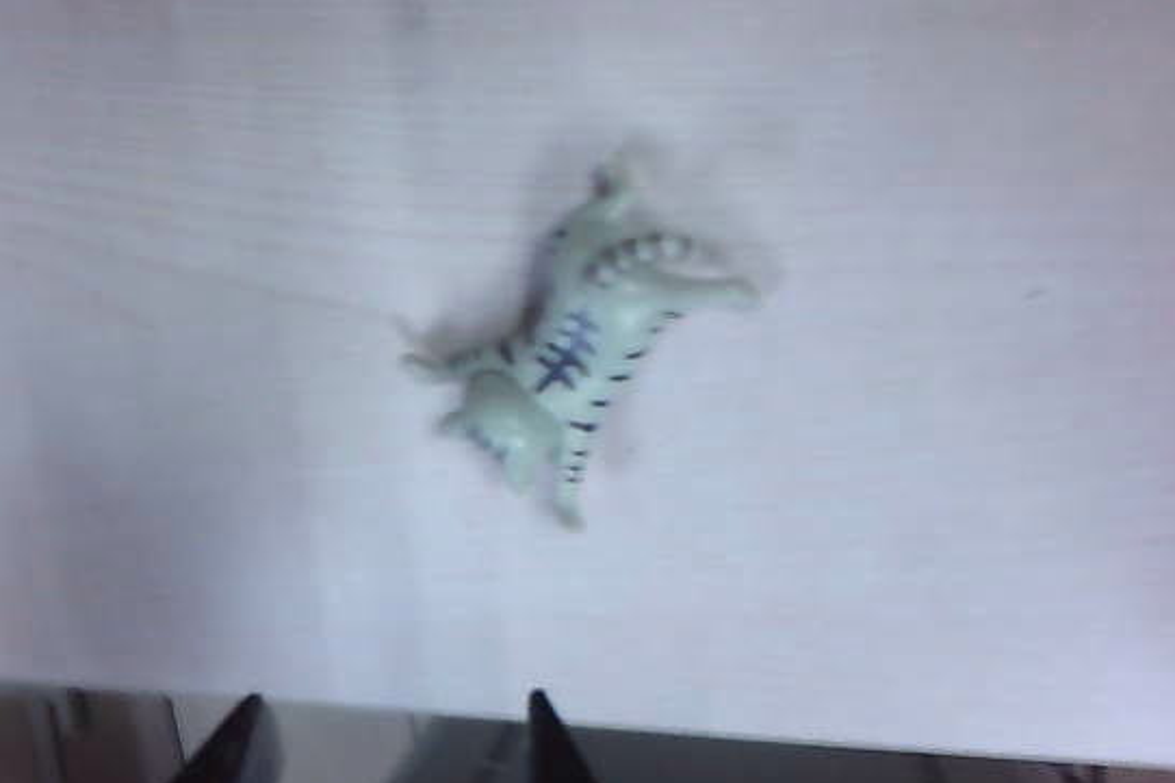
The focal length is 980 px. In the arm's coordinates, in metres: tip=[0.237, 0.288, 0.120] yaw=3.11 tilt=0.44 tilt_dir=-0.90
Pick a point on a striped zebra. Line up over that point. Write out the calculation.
Striped zebra: pixel (571, 358)
Spot straight below the gripper: (591, 435)
Gap right in the image ≈ -0.002 m
Gap up in the image ≈ 0.016 m
Image right, in the arm's axes = (cos(yaw), sin(yaw)) = (cos(3.11), sin(3.11)) = (-1.000, 0.032)
Image up, in the arm's axes = (-sin(yaw), cos(yaw)) = (-0.032, -1.000)
Move = gap right × image right + gap up × image up = -0.002 × (-1.000, 0.032) + 0.016 × (-0.032, -1.000) = (0.001, -0.016) m
Target = tip + move = (0.237, 0.288) + (0.001, -0.016) = (0.238, 0.272) m
Distance to move = √(0.001² + (-0.016)²) = 0.016 m
Lined up before the move (within 0.02 m)? 0.016 < 0.02, so yes
